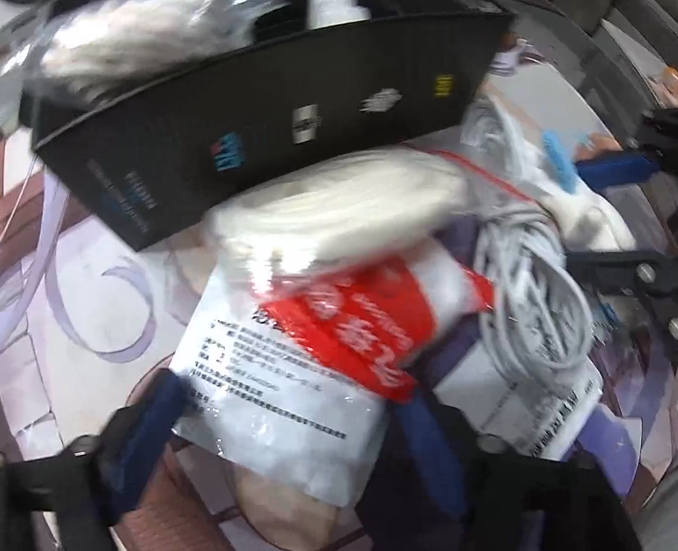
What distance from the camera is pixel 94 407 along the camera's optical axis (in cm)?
10.7

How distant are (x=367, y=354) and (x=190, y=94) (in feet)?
0.29

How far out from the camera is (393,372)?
105 millimetres

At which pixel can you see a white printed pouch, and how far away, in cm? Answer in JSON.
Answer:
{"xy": [280, 409], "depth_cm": 11.2}

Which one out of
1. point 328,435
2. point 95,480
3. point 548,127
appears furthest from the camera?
point 548,127

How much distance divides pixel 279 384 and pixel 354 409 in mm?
27

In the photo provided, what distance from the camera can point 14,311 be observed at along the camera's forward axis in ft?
0.37

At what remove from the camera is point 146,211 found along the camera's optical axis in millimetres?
108

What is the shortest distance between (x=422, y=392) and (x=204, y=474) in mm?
81

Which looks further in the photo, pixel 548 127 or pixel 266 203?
pixel 548 127

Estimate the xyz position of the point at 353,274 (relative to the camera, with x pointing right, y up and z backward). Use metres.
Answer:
(0.004, 0.000, -0.107)

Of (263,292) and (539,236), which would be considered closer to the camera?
(263,292)

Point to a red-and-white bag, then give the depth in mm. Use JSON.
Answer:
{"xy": [366, 323], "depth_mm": 104}

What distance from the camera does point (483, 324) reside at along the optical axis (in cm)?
13.1

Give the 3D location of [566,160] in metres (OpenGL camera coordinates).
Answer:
(0.106, 0.052, -0.132)

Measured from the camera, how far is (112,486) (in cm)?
5.4

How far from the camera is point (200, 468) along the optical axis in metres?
0.11

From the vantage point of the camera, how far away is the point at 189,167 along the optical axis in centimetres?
10.1

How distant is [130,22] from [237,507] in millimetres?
152
